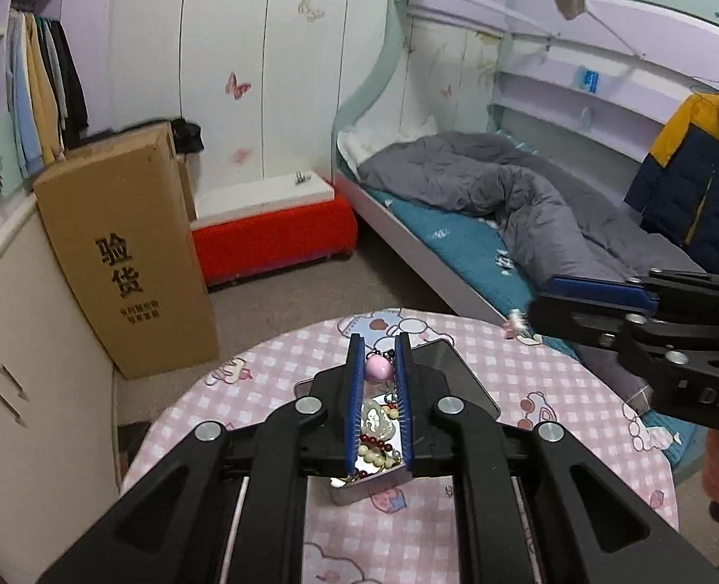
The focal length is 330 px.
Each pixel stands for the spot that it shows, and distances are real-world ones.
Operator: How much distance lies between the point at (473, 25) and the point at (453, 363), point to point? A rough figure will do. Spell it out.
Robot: two hundred eight centimetres
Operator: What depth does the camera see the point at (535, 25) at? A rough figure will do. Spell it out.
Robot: one hundred thirteen centimetres
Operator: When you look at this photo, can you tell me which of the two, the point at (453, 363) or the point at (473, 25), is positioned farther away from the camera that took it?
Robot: the point at (473, 25)
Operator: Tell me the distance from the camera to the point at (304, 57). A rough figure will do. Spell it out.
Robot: one hundred twenty-four centimetres
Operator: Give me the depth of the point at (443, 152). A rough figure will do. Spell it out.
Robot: one hundred forty-two centimetres
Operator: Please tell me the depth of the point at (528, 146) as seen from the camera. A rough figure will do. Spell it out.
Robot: one hundred seventy-six centimetres
